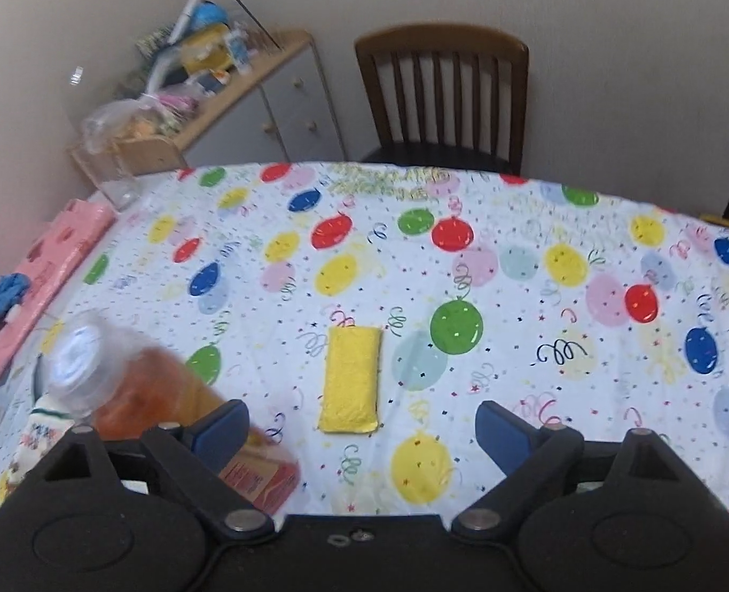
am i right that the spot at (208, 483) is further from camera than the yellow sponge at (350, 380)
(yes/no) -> no
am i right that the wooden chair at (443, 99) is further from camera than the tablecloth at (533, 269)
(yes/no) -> yes
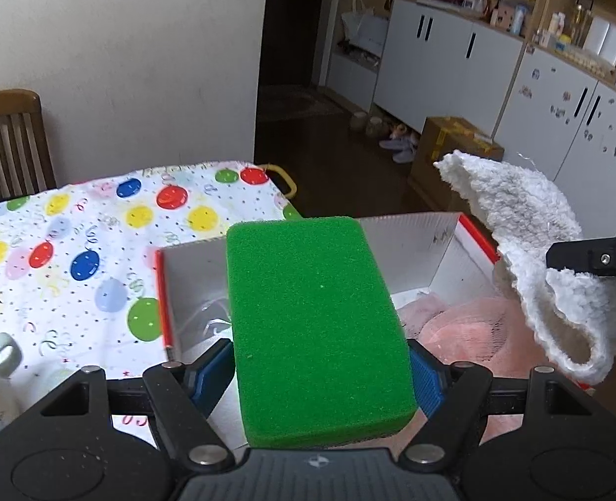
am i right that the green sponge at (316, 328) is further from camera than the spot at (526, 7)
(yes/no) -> no
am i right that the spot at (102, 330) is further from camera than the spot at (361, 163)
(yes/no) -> no
